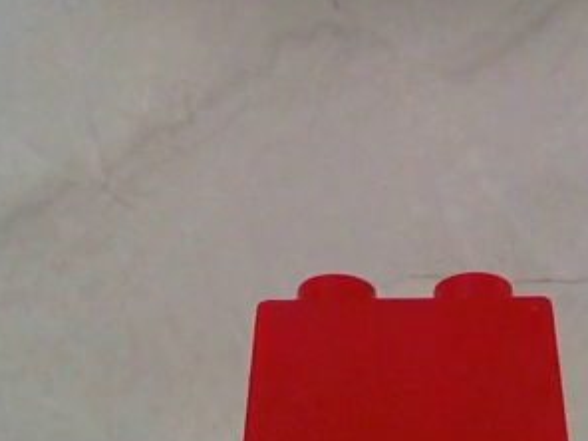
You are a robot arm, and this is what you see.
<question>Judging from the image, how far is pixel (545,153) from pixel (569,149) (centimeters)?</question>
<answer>0.5 centimeters</answer>
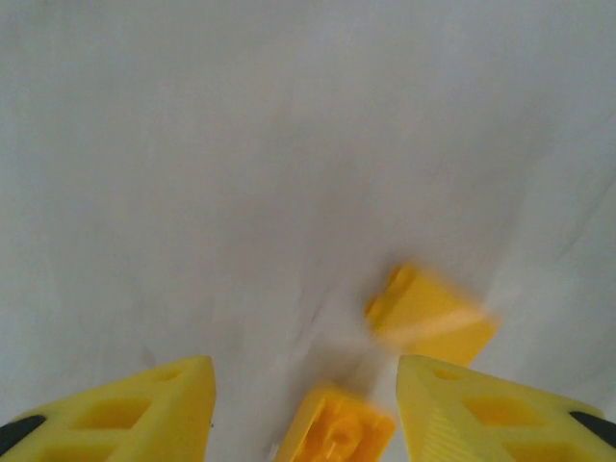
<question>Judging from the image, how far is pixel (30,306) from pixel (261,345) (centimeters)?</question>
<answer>9.6 centimeters</answer>
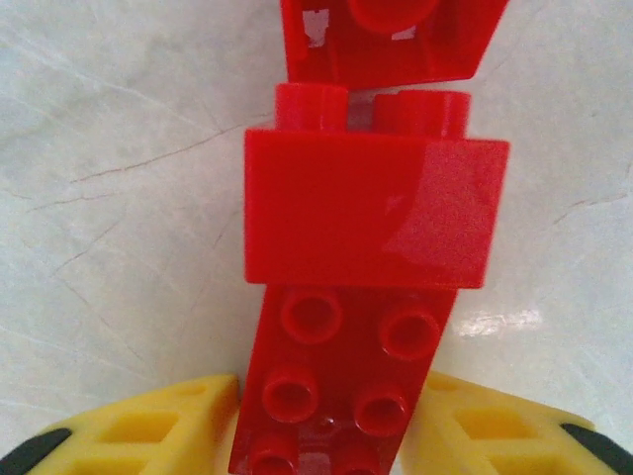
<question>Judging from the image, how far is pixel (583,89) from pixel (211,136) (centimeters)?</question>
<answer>7.1 centimeters</answer>
